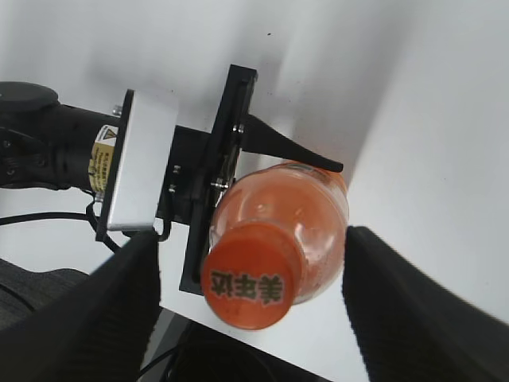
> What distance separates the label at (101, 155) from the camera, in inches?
9.8 inches
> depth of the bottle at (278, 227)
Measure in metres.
0.126 metres
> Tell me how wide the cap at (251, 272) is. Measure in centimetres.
2.8 centimetres
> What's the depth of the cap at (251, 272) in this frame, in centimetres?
11.3 centimetres
